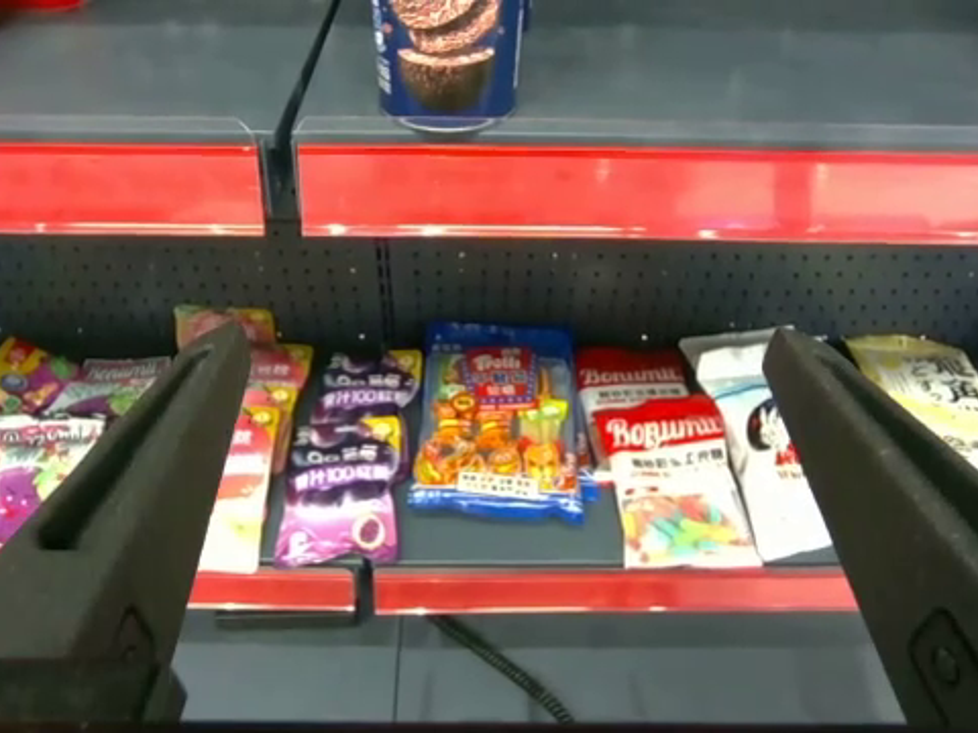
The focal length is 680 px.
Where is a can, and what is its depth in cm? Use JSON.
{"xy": [447, 39], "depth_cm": 27.3}
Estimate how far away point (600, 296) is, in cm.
75.2
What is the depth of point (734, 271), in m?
0.738
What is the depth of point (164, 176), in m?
0.303
